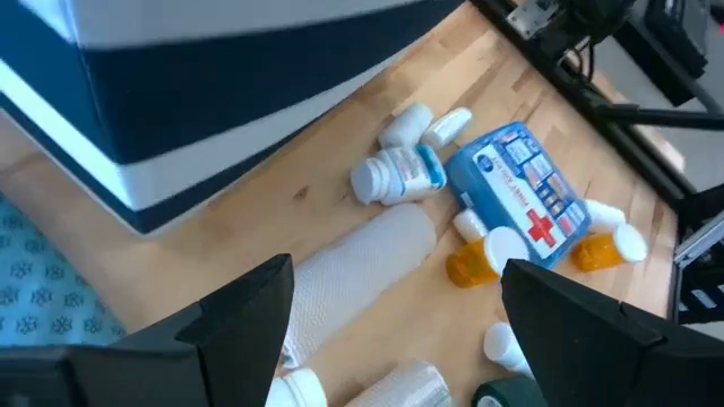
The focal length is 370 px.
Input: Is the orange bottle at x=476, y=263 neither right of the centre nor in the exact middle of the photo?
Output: No
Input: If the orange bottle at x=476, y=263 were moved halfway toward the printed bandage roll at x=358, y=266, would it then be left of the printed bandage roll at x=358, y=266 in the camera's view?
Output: No
